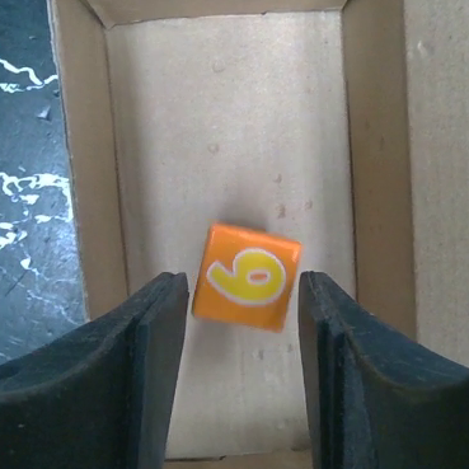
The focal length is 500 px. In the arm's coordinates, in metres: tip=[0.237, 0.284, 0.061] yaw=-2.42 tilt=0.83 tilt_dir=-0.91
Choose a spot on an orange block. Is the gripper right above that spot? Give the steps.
Orange block: pixel (247, 277)
Spot straight below the gripper: (239, 280)
Error right in the image ≈ 0.003 m
Error up in the image ≈ 0.000 m
Image right, in the arm's axes = (cos(yaw), sin(yaw)) = (cos(-2.42), sin(-2.42)) = (-0.751, -0.661)
Image up, in the arm's axes = (-sin(yaw), cos(yaw)) = (0.661, -0.751)
Move = error right × image right + error up × image up = 0.003 × (-0.751, -0.661) + 0.000 × (0.661, -0.751) = (-0.002, -0.002) m
Goal = tip + move = (0.237, 0.284) + (-0.002, -0.002) = (0.235, 0.282) m
Distance to move = √((-0.002)² + (-0.002)²) = 0.003 m
Lined up (within 0.02 m)? 0.003 < 0.02, so yes
